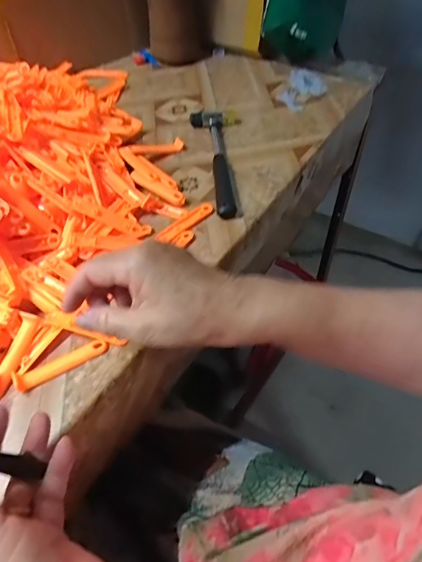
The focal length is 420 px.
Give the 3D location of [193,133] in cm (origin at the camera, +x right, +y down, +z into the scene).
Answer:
(-2.5, -21.4, 60.0)

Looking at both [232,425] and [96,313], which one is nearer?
[96,313]

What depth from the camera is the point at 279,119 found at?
0.64 metres

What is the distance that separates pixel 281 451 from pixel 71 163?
0.92 m

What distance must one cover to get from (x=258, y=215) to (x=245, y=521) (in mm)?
309

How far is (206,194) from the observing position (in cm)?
50.0

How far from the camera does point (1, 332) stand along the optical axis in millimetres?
360

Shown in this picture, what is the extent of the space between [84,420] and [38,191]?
9.87 inches

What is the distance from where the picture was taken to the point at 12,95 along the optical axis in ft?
1.65

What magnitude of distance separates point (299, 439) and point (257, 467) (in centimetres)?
71.3

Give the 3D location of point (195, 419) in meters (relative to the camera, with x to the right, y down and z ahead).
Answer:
(-0.018, 0.164, 0.492)

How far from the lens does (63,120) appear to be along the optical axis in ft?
1.68

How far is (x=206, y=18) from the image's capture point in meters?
0.74

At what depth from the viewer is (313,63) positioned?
2.538 feet

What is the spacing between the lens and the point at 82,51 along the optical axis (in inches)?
29.83

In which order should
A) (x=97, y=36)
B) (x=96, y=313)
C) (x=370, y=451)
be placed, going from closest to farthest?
(x=96, y=313), (x=97, y=36), (x=370, y=451)

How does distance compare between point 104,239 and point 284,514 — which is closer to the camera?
point 284,514

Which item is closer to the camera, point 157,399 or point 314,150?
point 157,399

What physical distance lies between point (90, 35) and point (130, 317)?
67.6 centimetres

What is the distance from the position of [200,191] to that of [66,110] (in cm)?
21.1

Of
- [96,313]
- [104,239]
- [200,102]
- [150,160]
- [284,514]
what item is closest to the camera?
[96,313]

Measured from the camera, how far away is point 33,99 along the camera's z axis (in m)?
0.52

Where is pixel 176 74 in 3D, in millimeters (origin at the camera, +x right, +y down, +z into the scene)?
(-62, -373, 752)
